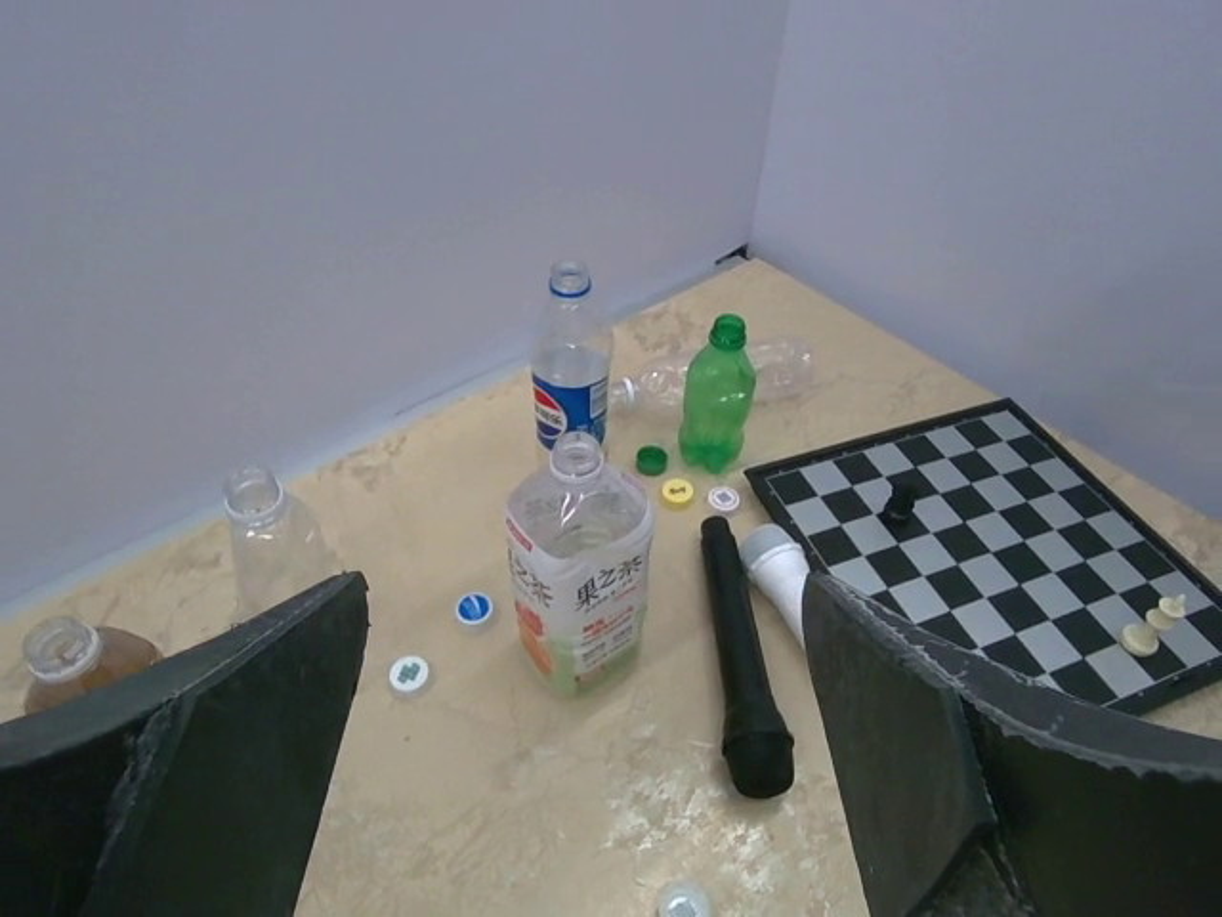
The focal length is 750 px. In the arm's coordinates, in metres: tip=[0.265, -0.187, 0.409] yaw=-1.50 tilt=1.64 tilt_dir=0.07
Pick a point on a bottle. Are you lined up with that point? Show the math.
Bottle: pixel (579, 516)
Going straight down, the gripper lands: below the picture
Error right in the picture ~ -0.010 m
Error up in the picture ~ 0.201 m
Picture right, in the arm's axes = (cos(yaw), sin(yaw)) = (cos(-1.50), sin(-1.50)) = (0.071, -0.997)
Picture up, in the arm's axes = (-sin(yaw), cos(yaw)) = (0.997, 0.071)
Move = error right * picture right + error up * picture up = -0.010 * (0.071, -0.997) + 0.201 * (0.997, 0.071) = (0.200, 0.024) m
New position = tip + move = (0.265, -0.187) + (0.200, 0.024) = (0.465, -0.163) m
Distance to move = sqrt(0.200**2 + 0.024**2) = 0.201 m
Lined up (within 0.02 m)? 0.201 >= 0.02, so no
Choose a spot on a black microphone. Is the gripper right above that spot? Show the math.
Black microphone: pixel (757, 744)
Going straight down, the gripper lands: below the picture
Error right in the picture ~ 0.106 m
Error up in the picture ~ 0.129 m
Picture right, in the arm's axes = (cos(yaw), sin(yaw)) = (cos(-1.50), sin(-1.50)) = (0.071, -0.997)
Picture up, in the arm's axes = (-sin(yaw), cos(yaw)) = (0.997, 0.071)
Move = error right * picture right + error up * picture up = 0.106 * (0.071, -0.997) + 0.129 * (0.997, 0.071) = (0.136, -0.097) m
New position = tip + move = (0.265, -0.187) + (0.136, -0.097) = (0.401, -0.284) m
Distance to move = sqrt(0.136**2 + (-0.097)**2) = 0.167 m
Lined up (within 0.02 m)? 0.167 >= 0.02, so no
